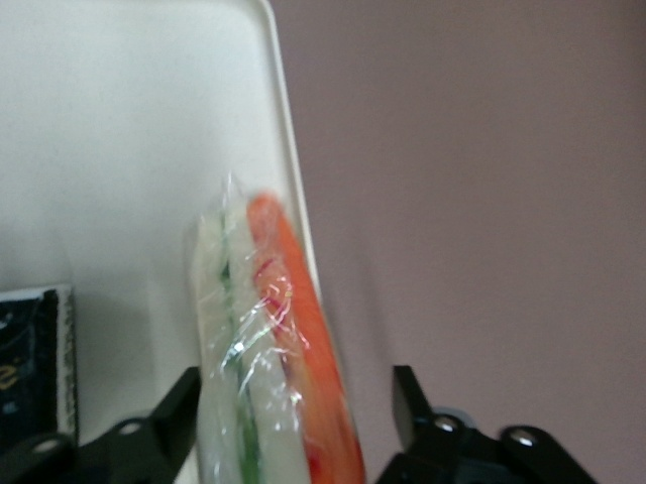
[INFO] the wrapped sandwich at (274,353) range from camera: 0.148 m
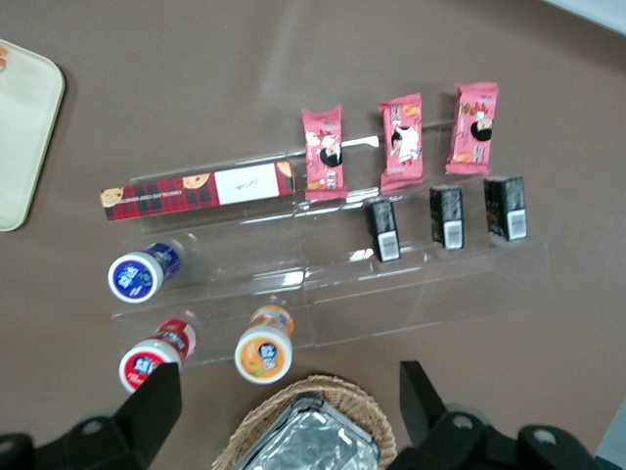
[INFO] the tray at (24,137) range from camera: 0.552 m
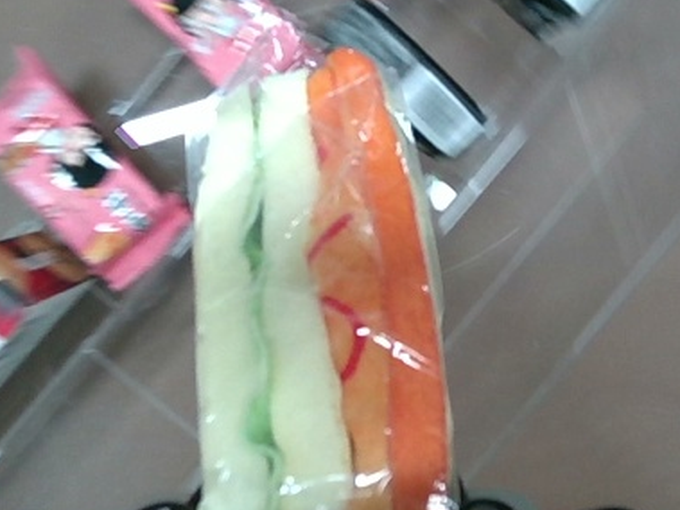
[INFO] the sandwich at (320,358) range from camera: 0.122 m
